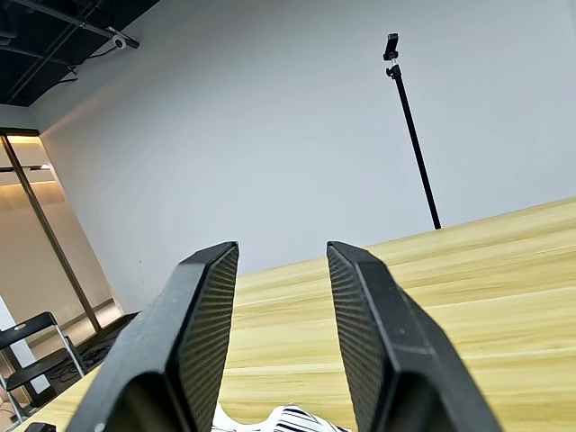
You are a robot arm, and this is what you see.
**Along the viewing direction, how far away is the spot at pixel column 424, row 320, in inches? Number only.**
2.4

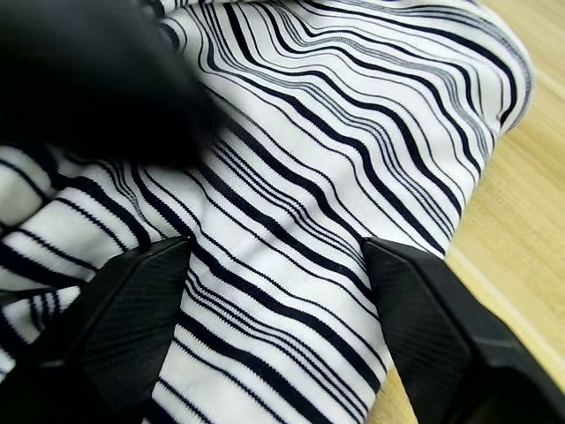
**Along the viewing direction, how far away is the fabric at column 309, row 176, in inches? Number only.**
4.0

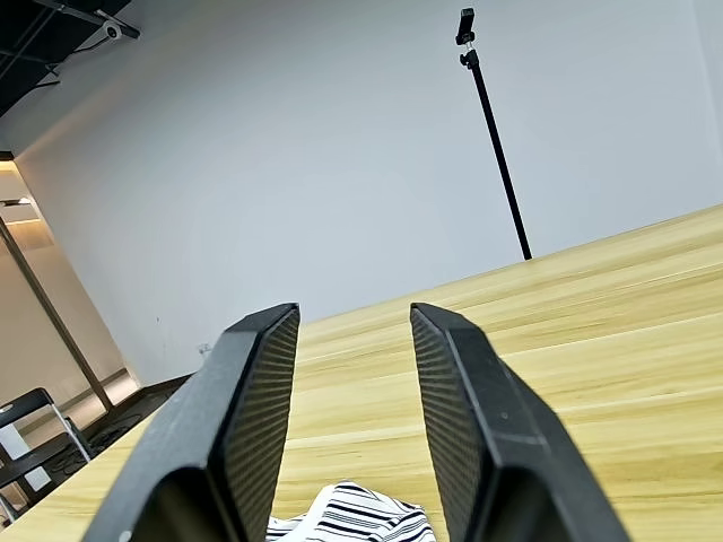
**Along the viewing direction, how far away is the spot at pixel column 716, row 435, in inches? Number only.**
10.3

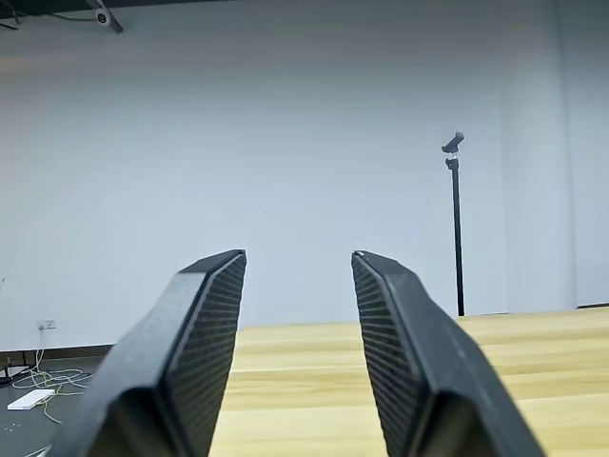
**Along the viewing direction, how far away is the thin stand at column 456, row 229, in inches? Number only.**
40.7

